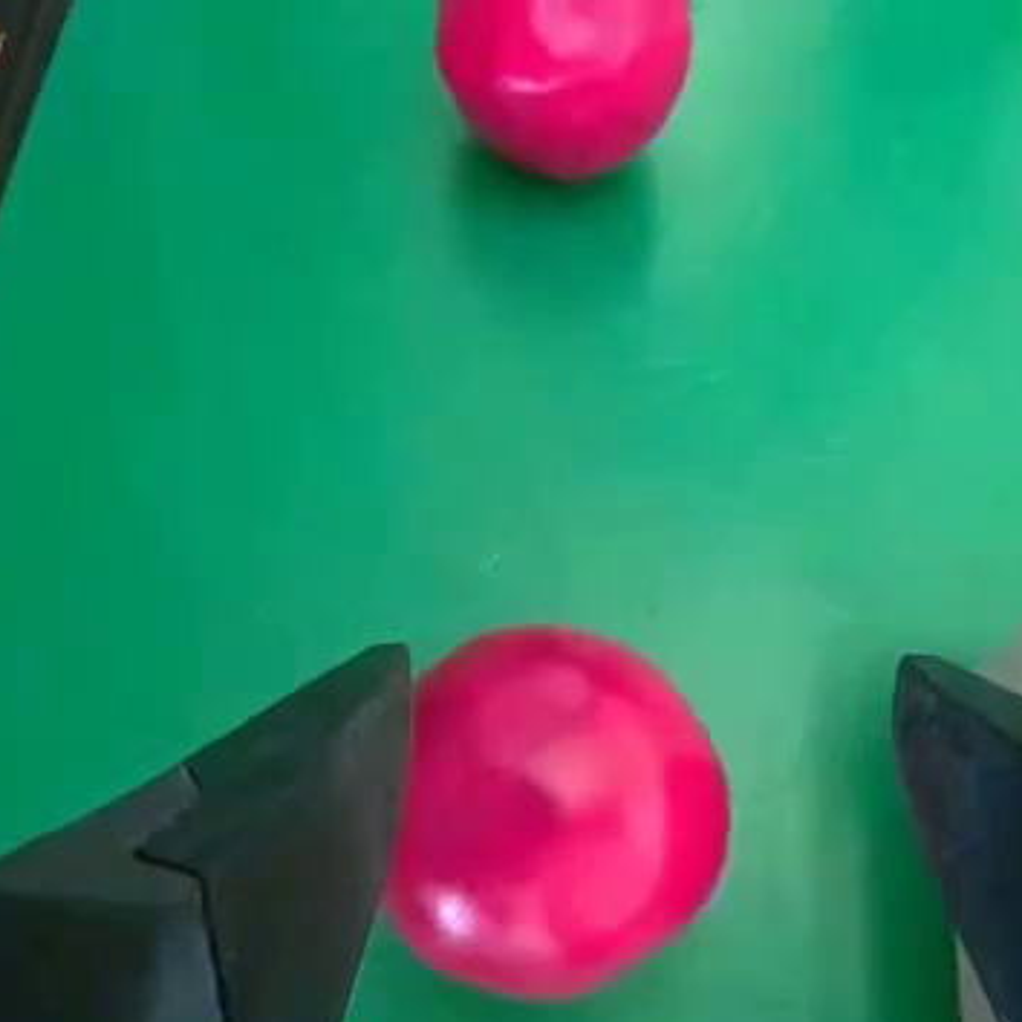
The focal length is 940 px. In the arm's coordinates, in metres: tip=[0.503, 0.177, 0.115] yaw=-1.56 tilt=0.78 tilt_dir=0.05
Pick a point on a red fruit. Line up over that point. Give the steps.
Red fruit: at (558, 815)
Where the gripper would land: (650, 765)
Gap right in the image ≈ -0.015 m
Gap up in the image ≈ -0.008 m
Image right, in the arm's axes = (cos(yaw), sin(yaw)) = (cos(-1.56), sin(-1.56)) = (0.011, -1.000)
Image up, in the arm's axes = (-sin(yaw), cos(yaw)) = (1.000, 0.011)
Move = gap right × image right + gap up × image up = -0.015 × (0.011, -1.000) + (-0.008) × (1.000, 0.011) = (-0.008, 0.015) m
Target = tip + move = (0.503, 0.177) + (-0.008, 0.015) = (0.495, 0.192) m
Distance to move = √((-0.008)² + 0.015²) = 0.017 m
Lined up before the move (within 0.02 m)? 0.017 < 0.02, so yes
